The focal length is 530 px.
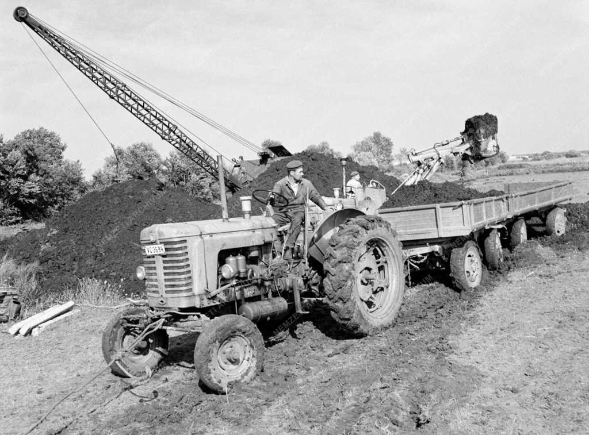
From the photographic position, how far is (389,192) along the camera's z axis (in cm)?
1554

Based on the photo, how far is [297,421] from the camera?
3896 mm

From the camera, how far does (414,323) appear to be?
6246 millimetres

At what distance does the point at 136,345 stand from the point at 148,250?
2.94 feet

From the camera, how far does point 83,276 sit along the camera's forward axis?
36.7 feet

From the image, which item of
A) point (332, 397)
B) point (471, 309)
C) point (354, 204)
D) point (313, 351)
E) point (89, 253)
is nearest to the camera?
point (332, 397)

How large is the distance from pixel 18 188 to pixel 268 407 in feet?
61.4

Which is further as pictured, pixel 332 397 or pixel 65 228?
pixel 65 228

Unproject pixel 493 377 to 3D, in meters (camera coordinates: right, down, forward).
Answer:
(1.65, 1.33, 4.34)

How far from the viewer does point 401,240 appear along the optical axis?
7.36 m

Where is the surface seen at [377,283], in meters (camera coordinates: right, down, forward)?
(0.98, 0.79, 6.27)

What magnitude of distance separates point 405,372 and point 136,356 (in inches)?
105

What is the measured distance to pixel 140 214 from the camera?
14531 mm

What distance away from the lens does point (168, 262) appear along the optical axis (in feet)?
16.1

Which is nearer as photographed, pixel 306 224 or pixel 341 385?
pixel 341 385

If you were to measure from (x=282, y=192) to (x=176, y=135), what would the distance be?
595 inches

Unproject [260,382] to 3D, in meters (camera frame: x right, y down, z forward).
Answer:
(-0.31, 1.49, 4.73)

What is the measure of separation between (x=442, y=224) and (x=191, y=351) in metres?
3.69

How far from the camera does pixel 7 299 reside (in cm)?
860

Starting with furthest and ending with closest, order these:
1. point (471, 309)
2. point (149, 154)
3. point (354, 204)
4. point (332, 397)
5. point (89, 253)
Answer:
1. point (149, 154)
2. point (89, 253)
3. point (354, 204)
4. point (471, 309)
5. point (332, 397)

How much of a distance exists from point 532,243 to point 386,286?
190 inches

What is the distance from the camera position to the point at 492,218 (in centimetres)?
818
